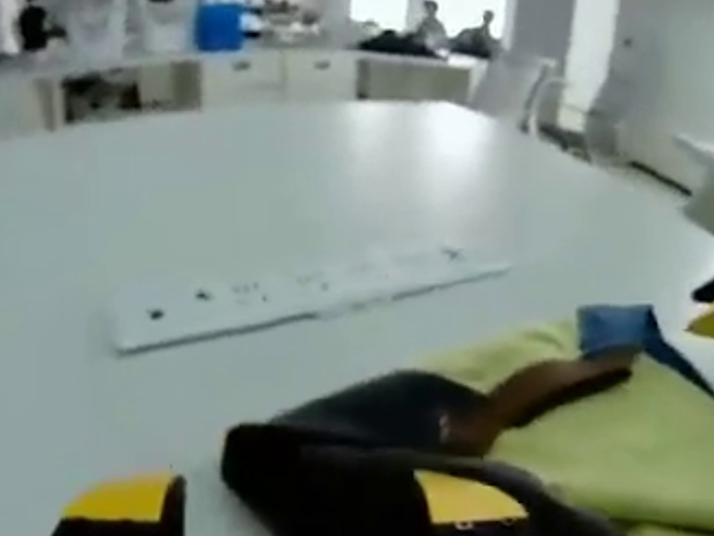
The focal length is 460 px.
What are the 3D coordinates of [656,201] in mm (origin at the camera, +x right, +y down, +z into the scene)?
(486, -108, 625)

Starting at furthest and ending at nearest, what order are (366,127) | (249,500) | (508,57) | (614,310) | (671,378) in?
(508,57)
(366,127)
(614,310)
(671,378)
(249,500)

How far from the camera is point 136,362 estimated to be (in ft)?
0.73

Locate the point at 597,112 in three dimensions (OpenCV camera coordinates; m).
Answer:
(1.792, -1.129, 2.928)

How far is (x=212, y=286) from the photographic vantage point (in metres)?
0.29

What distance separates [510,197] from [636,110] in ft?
15.35

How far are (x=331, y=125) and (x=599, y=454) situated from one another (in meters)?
0.63

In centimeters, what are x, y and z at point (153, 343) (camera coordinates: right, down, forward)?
(-11.2, 4.2, 23.6)

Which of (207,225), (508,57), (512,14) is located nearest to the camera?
(207,225)

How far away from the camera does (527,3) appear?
3790 mm

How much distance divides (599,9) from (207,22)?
3.62 m

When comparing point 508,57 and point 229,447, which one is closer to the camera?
point 229,447

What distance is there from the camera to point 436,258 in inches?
14.17

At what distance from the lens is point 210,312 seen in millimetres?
267

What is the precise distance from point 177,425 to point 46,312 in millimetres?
132

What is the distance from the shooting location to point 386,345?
0.26 m

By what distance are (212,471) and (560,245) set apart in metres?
0.37

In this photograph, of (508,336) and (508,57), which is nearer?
(508,336)

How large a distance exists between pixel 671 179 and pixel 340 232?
4775 millimetres

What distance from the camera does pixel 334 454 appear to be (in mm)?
155

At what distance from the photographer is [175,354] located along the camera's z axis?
0.23 m

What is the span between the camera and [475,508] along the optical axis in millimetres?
89

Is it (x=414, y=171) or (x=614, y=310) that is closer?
(x=614, y=310)
